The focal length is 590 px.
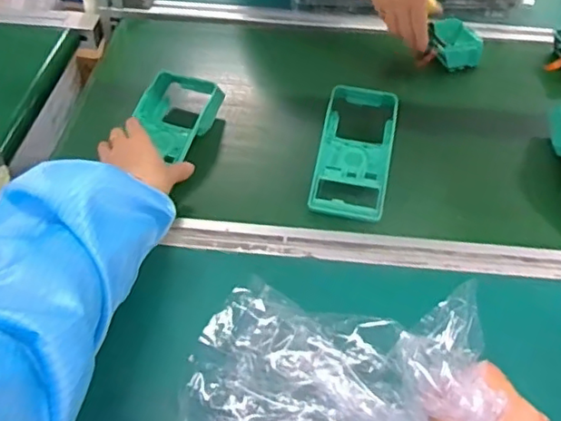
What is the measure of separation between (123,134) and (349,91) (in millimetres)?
279

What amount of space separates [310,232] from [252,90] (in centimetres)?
25.8

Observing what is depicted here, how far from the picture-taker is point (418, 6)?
76.7cm

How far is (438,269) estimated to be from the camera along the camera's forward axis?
1.927ft

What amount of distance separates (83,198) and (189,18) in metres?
0.568

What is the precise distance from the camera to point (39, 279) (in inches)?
14.94

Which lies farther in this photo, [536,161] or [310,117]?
[310,117]

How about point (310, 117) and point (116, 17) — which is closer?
point (310, 117)

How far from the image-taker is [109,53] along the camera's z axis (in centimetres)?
84.6

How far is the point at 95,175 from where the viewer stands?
448 millimetres

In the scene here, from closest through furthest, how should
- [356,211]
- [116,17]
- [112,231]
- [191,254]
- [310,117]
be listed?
[112,231], [191,254], [356,211], [310,117], [116,17]

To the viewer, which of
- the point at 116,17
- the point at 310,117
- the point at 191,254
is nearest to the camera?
the point at 191,254

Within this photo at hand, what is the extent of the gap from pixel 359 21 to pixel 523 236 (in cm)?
42.5

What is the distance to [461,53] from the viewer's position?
2.657ft

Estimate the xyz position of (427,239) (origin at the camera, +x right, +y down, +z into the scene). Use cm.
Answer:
(15.6, 2.9, 63.5)

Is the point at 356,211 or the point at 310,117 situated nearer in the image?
the point at 356,211

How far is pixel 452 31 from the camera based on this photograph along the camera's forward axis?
846 mm

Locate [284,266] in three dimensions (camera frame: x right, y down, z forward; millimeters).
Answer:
(4, 54, 591)

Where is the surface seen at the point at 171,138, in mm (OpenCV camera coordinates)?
(-131, -87, 700)

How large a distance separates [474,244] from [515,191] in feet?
0.328

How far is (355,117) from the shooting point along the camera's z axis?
2.402 feet

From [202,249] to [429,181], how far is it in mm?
269

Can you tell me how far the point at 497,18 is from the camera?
93.9 centimetres
